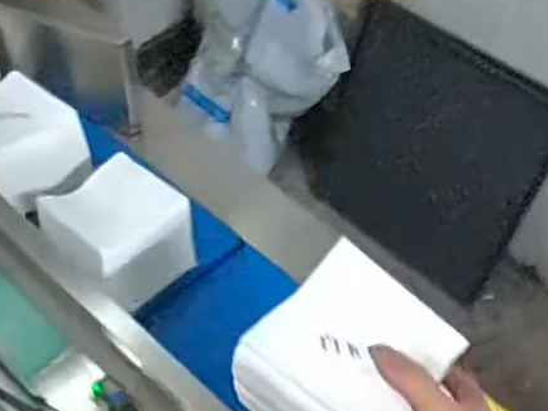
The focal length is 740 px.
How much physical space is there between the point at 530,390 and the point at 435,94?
729 mm

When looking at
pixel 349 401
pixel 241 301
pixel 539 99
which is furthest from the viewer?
pixel 539 99

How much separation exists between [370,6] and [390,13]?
0.051 metres

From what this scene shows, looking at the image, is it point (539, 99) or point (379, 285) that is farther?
point (539, 99)

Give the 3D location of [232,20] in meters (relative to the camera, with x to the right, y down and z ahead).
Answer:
(-0.102, -0.452, 1.804)

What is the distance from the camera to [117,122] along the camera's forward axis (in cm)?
101.8

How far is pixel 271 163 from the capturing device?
6.110 ft

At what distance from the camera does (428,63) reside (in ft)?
5.321

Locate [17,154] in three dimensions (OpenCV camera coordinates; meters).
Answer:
(-0.288, -0.057, 0.846)

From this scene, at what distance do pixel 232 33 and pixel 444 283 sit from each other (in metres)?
0.808

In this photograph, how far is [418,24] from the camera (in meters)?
1.596

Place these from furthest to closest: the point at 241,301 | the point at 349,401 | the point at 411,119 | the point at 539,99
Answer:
the point at 411,119
the point at 539,99
the point at 241,301
the point at 349,401

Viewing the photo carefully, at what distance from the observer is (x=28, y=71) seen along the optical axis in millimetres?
979

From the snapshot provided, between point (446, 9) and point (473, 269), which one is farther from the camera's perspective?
point (473, 269)

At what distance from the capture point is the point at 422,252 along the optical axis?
182.2cm

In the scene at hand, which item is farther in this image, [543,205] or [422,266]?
[422,266]

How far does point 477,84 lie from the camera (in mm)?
1583

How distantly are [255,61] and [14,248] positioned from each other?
1050 mm

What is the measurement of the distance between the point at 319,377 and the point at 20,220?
0.474 metres

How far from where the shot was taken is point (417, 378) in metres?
0.488

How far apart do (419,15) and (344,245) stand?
117.2 cm

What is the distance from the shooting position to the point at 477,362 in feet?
5.801

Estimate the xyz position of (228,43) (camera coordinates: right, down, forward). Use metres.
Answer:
(-0.111, -0.397, 1.809)
